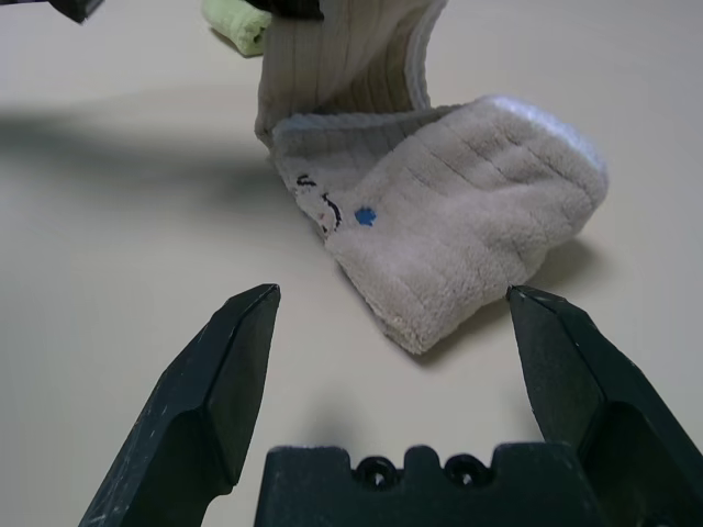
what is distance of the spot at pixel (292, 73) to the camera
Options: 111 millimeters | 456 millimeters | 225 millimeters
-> 225 millimeters
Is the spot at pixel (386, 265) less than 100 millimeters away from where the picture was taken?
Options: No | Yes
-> No
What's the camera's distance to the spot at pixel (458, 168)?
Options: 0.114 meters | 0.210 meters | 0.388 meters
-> 0.210 meters
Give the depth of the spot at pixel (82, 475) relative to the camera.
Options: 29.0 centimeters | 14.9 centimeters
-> 14.9 centimeters
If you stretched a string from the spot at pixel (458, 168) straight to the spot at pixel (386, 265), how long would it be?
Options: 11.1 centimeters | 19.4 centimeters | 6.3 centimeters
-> 6.3 centimeters
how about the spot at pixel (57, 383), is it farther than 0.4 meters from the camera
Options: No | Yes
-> No
